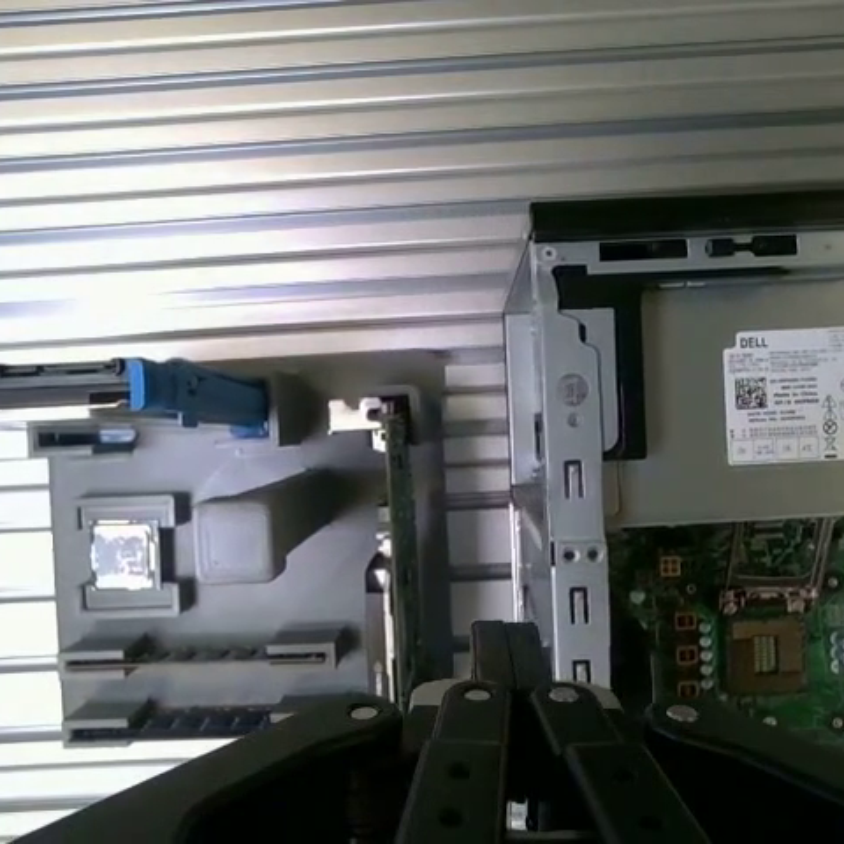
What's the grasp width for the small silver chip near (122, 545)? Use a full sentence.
The small silver chip near (122, 545) is roughly 3.5 cm across.
